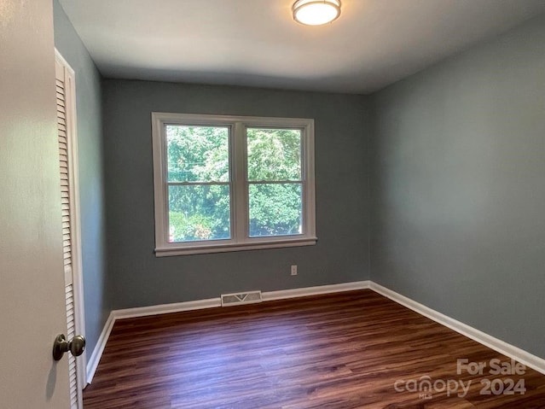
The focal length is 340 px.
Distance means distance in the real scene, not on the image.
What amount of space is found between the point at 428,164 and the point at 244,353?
2.44 meters

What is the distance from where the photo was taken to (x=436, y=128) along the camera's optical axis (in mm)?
3196

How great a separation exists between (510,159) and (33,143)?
9.54 ft

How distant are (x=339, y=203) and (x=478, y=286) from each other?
178 centimetres

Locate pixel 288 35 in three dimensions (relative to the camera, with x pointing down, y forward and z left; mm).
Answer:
(-1256, 2512, -120)

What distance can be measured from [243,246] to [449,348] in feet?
7.18

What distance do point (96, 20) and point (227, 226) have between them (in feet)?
7.42

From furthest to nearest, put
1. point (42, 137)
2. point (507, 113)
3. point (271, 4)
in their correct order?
point (507, 113), point (271, 4), point (42, 137)

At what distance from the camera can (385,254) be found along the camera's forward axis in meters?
4.05

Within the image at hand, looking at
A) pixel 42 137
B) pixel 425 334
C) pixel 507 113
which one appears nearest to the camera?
pixel 42 137

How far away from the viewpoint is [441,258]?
321 centimetres

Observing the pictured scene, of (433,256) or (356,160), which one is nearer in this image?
(433,256)

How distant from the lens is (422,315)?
340cm

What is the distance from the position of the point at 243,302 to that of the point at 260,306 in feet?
0.71

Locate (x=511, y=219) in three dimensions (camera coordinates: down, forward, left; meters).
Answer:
(0.11, 2.53, -1.79)

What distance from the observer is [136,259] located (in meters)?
3.53

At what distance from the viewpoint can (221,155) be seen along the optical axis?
3.77 metres

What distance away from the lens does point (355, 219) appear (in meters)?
4.29

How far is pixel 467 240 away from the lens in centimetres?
291

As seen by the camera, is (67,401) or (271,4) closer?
(67,401)

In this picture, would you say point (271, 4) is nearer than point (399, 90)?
Yes

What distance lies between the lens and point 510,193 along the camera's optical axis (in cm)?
252

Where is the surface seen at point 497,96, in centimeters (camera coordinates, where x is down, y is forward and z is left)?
(-83, 260, -173)
